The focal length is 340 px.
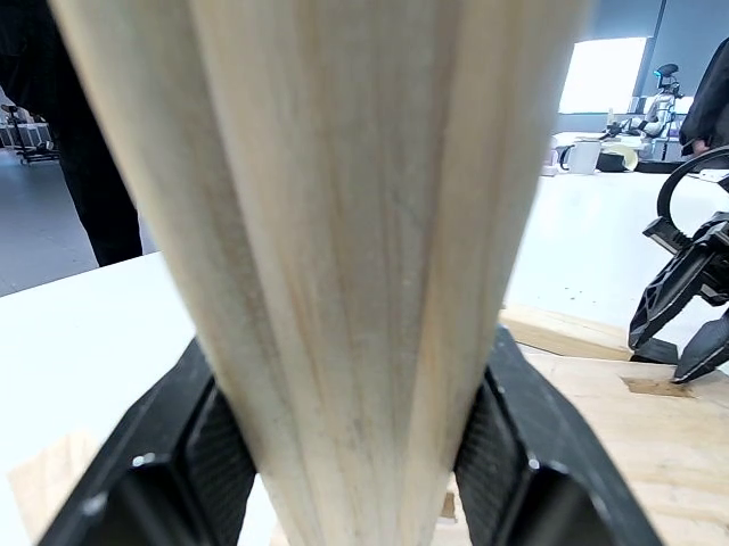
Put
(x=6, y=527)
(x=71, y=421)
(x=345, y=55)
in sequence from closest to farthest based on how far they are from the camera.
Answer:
1. (x=345, y=55)
2. (x=6, y=527)
3. (x=71, y=421)

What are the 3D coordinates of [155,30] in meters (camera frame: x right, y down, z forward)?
(-0.020, -0.025, 0.032)

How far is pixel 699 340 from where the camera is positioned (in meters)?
0.223

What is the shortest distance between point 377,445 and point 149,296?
1.161 ft

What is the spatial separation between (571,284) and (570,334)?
13.7 centimetres

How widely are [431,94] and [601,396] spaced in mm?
224

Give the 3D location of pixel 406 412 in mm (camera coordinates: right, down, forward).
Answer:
(7, 21, 59)

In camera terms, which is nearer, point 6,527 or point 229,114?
point 229,114

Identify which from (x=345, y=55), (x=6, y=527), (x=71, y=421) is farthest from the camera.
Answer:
(x=71, y=421)

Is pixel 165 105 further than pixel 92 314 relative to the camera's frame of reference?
No

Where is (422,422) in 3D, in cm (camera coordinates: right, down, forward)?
(1.0, 2.3, 6.1)

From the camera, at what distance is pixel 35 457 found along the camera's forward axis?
0.161 meters

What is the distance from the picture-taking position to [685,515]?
15.0cm

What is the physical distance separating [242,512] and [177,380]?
0.030 meters

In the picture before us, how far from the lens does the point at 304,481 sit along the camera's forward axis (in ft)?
0.228

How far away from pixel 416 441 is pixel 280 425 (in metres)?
0.025

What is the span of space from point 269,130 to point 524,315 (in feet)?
0.977

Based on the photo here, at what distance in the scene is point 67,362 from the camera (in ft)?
0.826

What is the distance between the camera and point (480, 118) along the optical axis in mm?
37

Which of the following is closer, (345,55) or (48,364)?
(345,55)

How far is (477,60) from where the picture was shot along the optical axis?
0.034 m

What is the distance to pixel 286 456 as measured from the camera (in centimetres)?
6.6

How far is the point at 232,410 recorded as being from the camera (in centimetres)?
6.2
